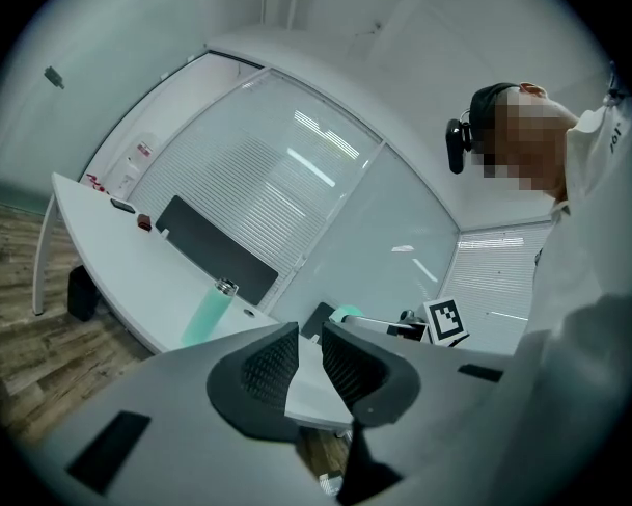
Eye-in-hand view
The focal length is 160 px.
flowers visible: 0
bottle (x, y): (204,316)
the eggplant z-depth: eggplant not found
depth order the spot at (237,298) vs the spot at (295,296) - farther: the spot at (295,296)
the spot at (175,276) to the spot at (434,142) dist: 2.42 meters
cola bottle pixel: not in frame
